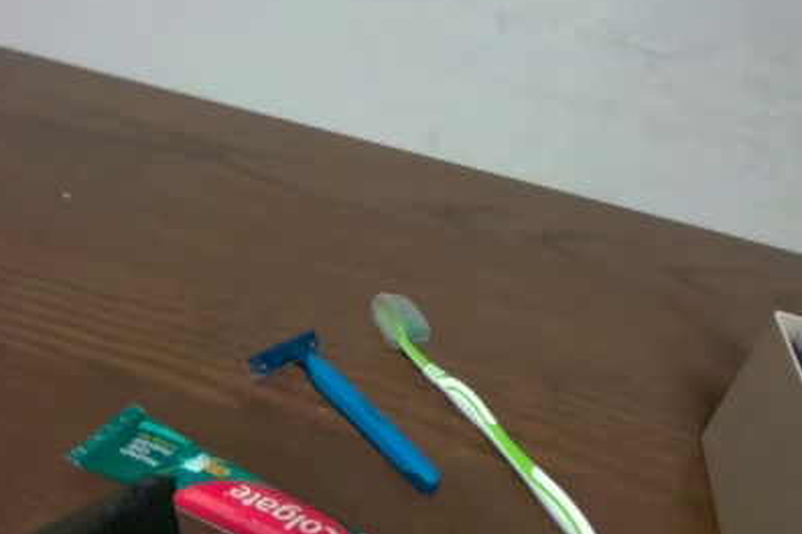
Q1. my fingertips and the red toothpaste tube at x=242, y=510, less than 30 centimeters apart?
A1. Yes.

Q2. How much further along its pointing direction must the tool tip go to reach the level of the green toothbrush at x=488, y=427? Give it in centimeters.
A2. ~19.6 centimeters.

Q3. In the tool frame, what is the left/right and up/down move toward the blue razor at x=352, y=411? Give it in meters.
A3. Left: 0.063 meters, down: 0.129 meters.

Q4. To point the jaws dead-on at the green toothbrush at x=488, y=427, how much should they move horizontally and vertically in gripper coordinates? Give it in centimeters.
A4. Right: 0.3 centimeters, down: 14.7 centimeters.

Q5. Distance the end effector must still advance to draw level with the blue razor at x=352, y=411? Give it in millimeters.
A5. ~186 millimeters.

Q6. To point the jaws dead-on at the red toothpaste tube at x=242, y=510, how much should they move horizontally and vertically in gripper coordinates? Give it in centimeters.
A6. Left: 9.3 centimeters, down: 12.3 centimeters.

